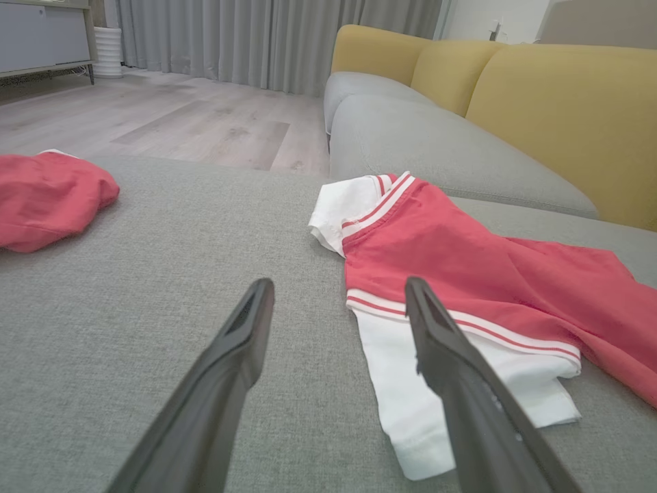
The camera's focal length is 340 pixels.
Q: how much farther is pixel 257,28 compared to pixel 593,229
A: 2.82m
Q: Tell me: pixel 165,64 or pixel 507,129, which is nearer the camera?
A: Pixel 507,129
Q: depth from camera for pixel 159,355
A: 0.19m
Q: How far from the camera would you say pixel 465,130 is?
A: 1.06m
Q: How much distance separates the camera from pixel 283,116?
A: 2.51m
Q: Next, the distance between pixel 593,229 and pixel 465,130.
A: 0.71m
